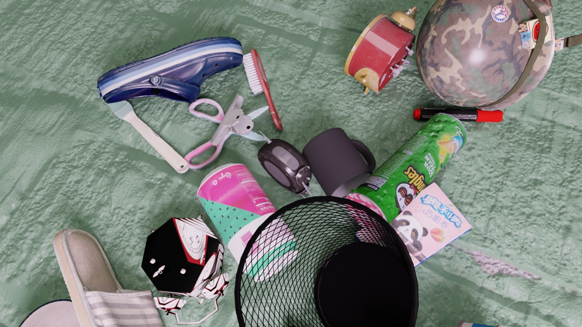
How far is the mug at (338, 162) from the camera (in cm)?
66.4
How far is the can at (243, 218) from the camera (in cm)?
61.7
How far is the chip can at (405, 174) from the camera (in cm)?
63.1
